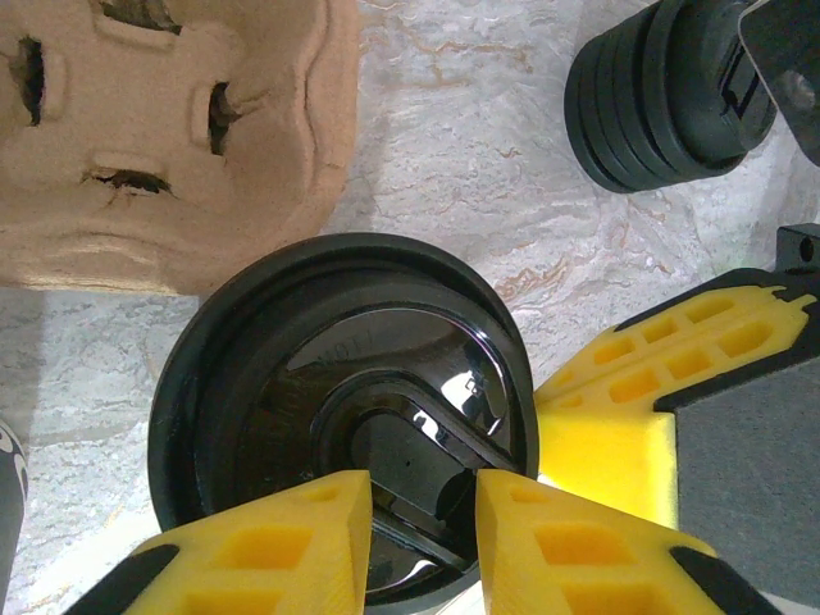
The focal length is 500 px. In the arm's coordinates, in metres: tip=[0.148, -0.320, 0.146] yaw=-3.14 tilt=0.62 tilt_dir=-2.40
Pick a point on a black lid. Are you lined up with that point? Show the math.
Black lid: pixel (340, 385)
Spot straight below the gripper: (403, 481)
Offset right in the picture ≈ -0.013 m
Offset up in the picture ≈ 0.020 m
Picture right, in the arm's axes = (cos(yaw), sin(yaw)) = (cos(-3.14), sin(-3.14)) = (-1.000, -0.002)
Picture up, in the arm's axes = (-sin(yaw), cos(yaw)) = (0.002, -1.000)
Move = offset right * picture right + offset up * picture up = -0.013 * (-1.000, -0.002) + 0.020 * (0.002, -1.000) = (0.013, -0.020) m
New position = tip + move = (0.148, -0.320) + (0.013, -0.020) = (0.161, -0.340) m
Distance to move = sqrt(0.013^2 + (-0.020)^2) = 0.024 m
Lined up (within 0.02 m)? 0.024 >= 0.02, so no
